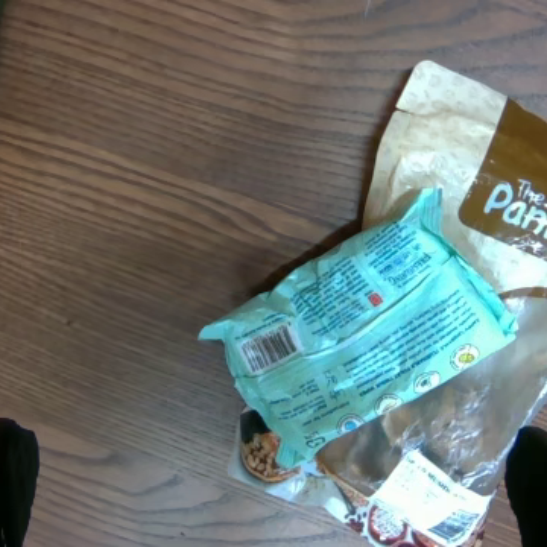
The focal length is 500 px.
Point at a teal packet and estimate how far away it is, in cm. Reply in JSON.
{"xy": [383, 316], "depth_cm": 21.4}
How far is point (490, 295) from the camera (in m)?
0.204
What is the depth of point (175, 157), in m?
0.259
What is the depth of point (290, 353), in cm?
22.5
